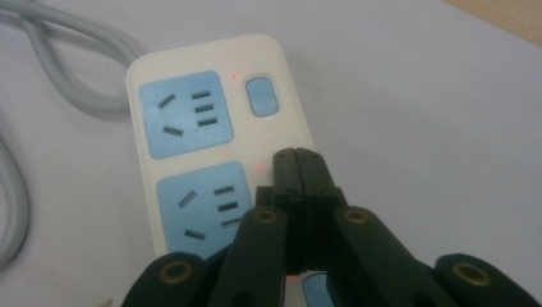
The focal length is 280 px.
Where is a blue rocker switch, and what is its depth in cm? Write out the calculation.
Position in the image: (262, 96)
Edges: (250, 100), (273, 93)
Span in pixels = sqrt((273 - 250)^2 + (100 - 93)^2) = 24 px
True span ≈ 1.1 cm
Distance = focal length * true span / span in pixels = 280 * 1.1 / 24 = 12.8 cm
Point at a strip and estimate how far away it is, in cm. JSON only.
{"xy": [203, 152], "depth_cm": 11.2}
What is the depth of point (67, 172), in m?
0.134
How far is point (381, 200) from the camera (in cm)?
14.4
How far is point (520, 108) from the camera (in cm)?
16.4
